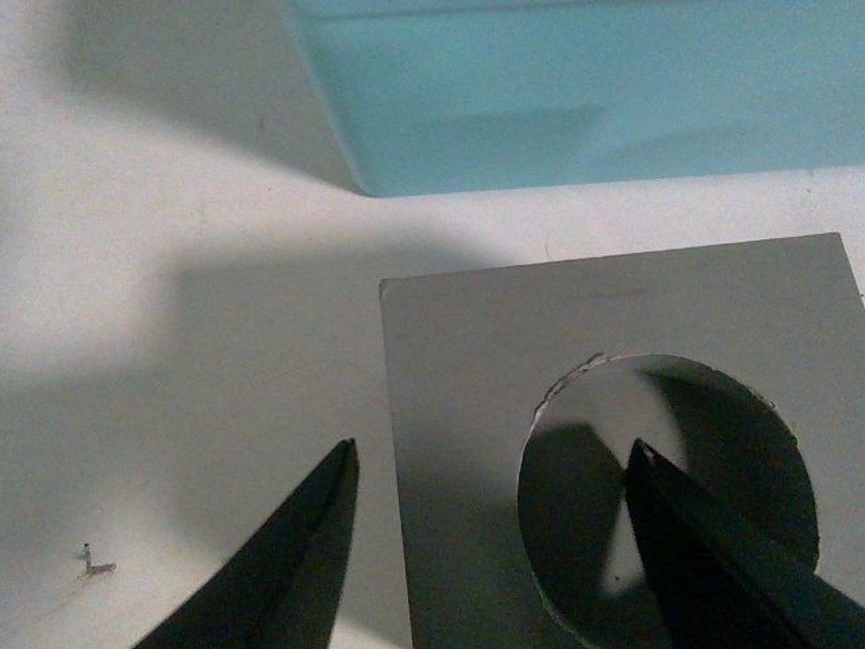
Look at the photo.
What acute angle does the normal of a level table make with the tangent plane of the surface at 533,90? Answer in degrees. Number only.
6
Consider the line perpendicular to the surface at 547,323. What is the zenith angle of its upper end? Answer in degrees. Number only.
2
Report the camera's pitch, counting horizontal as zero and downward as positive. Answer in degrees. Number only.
75
